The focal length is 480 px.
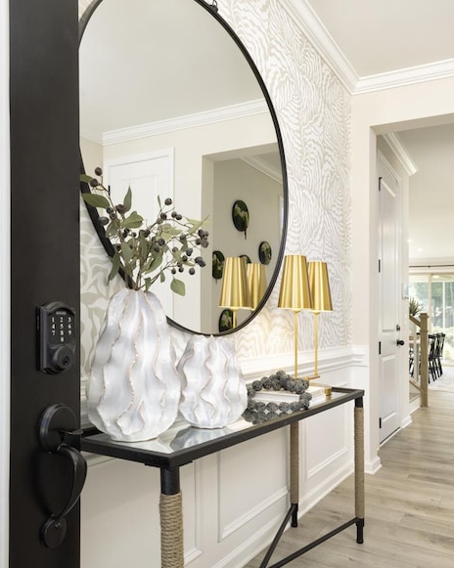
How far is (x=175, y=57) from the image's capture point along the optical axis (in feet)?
5.54

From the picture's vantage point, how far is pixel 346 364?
123 inches

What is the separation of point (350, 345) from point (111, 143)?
229 cm

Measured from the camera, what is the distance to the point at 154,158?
155 cm

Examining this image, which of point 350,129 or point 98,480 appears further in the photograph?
point 350,129

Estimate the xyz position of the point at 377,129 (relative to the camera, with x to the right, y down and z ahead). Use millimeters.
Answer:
(1054, -1076, 3414)

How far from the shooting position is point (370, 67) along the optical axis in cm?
321

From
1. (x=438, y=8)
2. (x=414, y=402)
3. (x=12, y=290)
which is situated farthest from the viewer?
(x=414, y=402)

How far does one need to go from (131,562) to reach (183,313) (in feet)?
2.55

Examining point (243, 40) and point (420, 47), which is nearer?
point (243, 40)

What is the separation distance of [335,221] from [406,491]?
170 cm

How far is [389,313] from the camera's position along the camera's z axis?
409cm

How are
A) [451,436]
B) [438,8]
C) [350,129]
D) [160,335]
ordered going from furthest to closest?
[451,436] → [350,129] → [438,8] → [160,335]

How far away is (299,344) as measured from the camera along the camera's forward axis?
97.9 inches

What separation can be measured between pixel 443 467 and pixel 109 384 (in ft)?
9.54

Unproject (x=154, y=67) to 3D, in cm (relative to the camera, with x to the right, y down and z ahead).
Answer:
(-23, -68, 160)

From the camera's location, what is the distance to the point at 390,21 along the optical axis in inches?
106

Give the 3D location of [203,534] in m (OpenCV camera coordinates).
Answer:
(-0.09, 0.91, 1.71)

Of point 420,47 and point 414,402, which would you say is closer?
point 420,47

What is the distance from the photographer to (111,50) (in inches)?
56.9

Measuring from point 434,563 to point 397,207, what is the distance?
3.36 meters

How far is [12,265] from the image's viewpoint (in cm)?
81

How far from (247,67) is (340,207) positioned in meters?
1.31
